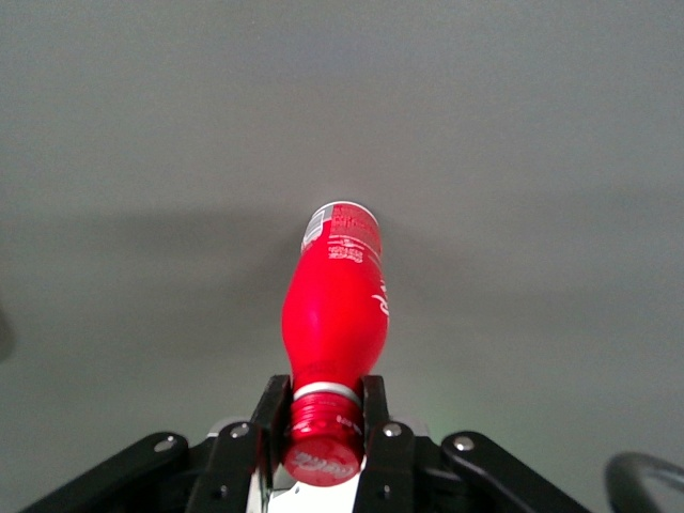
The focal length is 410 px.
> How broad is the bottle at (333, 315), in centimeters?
Around 4 centimeters, I'd say.
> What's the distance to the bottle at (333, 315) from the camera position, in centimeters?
About 17 centimeters from the camera.
